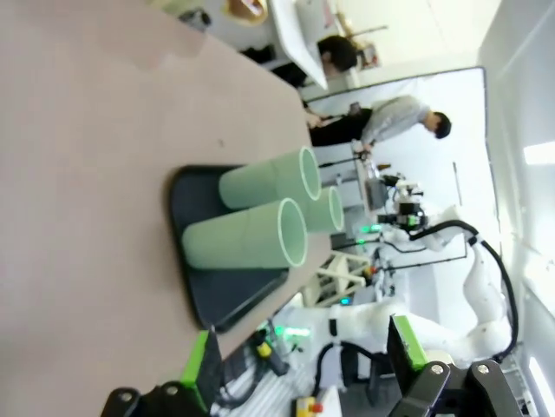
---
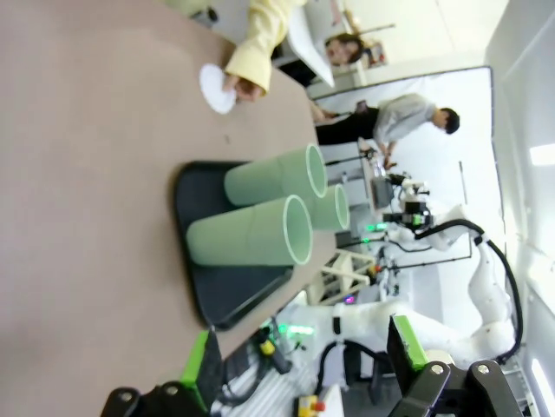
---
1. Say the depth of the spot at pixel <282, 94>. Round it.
3 ft
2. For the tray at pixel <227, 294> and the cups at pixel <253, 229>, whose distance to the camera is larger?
The tray
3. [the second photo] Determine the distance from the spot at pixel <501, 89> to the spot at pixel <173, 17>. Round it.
15 ft
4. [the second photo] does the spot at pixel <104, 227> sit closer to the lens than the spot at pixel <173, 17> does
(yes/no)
Yes
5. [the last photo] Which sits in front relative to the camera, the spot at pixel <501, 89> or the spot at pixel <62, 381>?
The spot at pixel <62, 381>
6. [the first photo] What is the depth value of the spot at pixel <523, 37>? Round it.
8 ft
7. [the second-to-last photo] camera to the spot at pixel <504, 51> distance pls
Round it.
9 ft
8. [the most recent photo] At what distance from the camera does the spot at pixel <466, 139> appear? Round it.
10 ft
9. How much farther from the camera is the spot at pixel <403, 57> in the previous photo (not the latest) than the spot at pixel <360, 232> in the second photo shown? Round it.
3 ft
